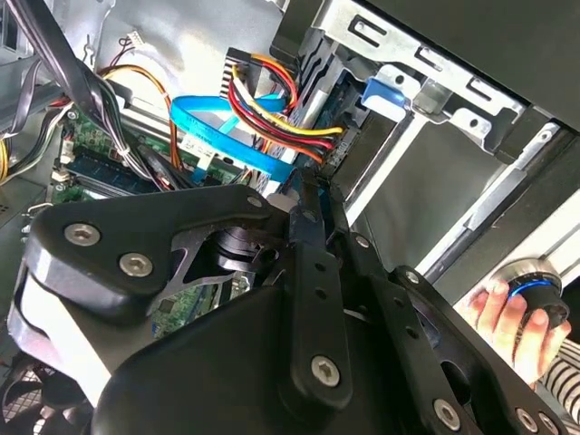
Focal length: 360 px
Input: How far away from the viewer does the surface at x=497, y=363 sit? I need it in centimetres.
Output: Roughly 9.2 cm.
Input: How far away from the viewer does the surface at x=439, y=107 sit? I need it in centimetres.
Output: Roughly 14.6 cm.
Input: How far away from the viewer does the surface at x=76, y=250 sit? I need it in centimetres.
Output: Roughly 6.6 cm.
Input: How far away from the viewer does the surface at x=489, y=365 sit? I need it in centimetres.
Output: Roughly 9.0 cm.
